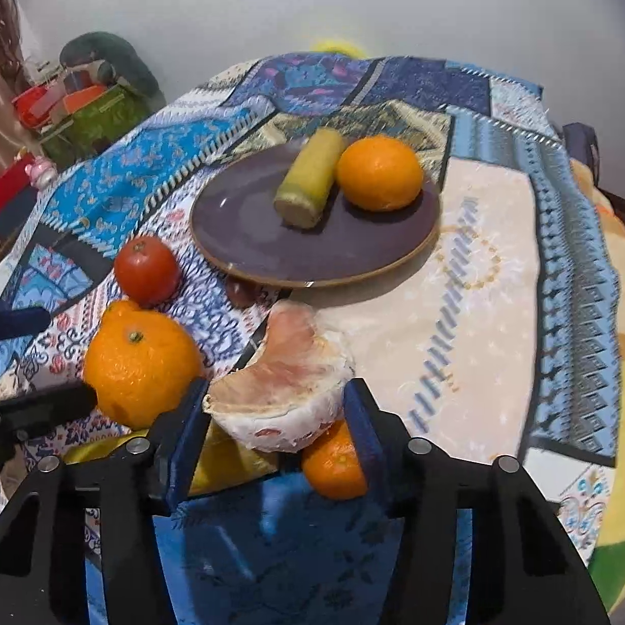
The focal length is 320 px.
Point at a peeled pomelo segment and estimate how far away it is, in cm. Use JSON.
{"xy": [285, 385], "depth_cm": 11.1}
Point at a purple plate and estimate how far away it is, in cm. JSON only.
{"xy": [243, 241], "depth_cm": 22.2}
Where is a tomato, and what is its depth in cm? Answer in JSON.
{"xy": [147, 270], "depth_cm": 19.4}
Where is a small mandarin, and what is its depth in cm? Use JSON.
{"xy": [333, 464], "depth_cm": 11.5}
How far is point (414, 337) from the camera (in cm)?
16.8
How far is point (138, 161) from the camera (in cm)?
32.9
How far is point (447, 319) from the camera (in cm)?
17.0
